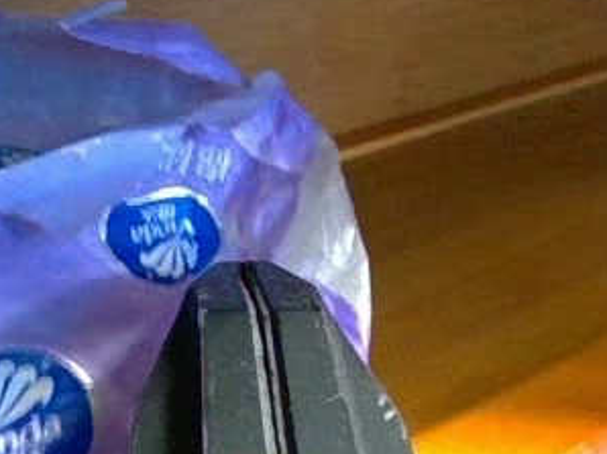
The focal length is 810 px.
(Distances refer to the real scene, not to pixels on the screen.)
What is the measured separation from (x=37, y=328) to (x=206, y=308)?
0.032 m

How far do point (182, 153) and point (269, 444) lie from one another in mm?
63

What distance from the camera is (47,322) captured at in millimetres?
110

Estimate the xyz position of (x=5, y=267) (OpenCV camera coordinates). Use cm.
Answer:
(-4.3, 0.6, 11.1)

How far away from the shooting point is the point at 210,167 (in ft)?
0.427

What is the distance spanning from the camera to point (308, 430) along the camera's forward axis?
0.075 m

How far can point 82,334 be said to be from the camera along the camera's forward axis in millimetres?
111

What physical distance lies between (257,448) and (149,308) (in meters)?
0.048

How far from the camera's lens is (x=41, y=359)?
110 millimetres

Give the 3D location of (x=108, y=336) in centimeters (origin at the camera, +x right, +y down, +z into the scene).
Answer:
(-2.8, 1.6, 11.2)

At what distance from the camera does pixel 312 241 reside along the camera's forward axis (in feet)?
0.473

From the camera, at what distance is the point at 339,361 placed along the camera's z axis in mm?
86

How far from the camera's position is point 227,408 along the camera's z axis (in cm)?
7.7

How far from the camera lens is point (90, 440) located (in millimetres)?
110

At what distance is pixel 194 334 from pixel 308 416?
1.8 cm

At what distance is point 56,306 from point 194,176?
0.101ft

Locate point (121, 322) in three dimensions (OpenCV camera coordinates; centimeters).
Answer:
(-2.6, 1.4, 11.4)
